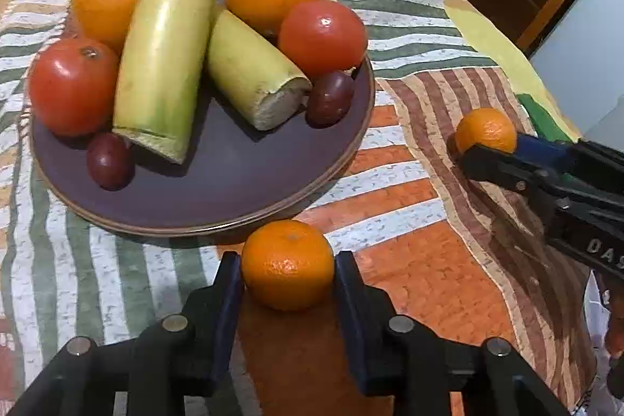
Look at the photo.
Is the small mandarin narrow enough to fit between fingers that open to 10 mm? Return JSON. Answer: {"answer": false}
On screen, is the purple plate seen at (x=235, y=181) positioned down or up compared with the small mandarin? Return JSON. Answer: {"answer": "up"}
